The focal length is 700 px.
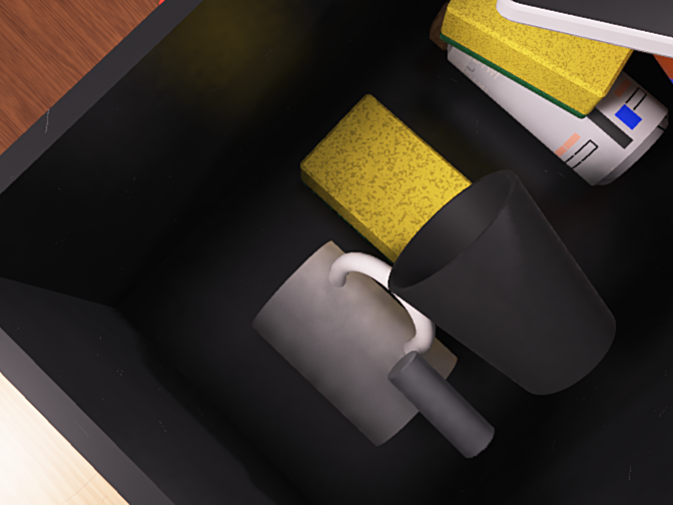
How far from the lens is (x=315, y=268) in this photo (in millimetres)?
385

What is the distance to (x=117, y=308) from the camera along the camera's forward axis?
0.44m

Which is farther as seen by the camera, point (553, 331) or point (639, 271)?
point (639, 271)

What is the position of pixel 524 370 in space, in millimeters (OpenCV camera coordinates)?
(86, 54, 325)

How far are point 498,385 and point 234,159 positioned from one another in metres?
0.21

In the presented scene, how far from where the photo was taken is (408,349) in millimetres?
377

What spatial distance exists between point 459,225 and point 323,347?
9.7 centimetres

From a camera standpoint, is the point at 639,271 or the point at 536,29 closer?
the point at 536,29

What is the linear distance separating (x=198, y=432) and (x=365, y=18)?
0.816 feet

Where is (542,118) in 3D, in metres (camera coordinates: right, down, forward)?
(0.124, -0.081, 0.426)

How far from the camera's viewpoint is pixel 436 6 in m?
0.48

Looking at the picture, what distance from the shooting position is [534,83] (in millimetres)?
396

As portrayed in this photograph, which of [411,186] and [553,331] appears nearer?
[553,331]

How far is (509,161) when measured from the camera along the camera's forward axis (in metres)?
0.47

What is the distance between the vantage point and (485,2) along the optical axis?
379 millimetres

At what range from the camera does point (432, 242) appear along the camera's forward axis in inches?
14.45

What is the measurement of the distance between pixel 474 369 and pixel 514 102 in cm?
16.7
